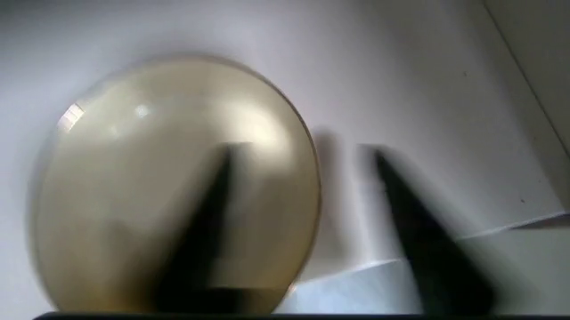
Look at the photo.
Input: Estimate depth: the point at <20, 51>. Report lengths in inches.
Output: 7.2 inches
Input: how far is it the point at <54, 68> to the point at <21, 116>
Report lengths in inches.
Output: 1.4 inches
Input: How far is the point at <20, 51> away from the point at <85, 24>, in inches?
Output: 1.8 inches
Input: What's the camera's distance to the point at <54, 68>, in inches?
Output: 7.0 inches
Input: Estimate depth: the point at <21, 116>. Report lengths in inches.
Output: 6.8 inches
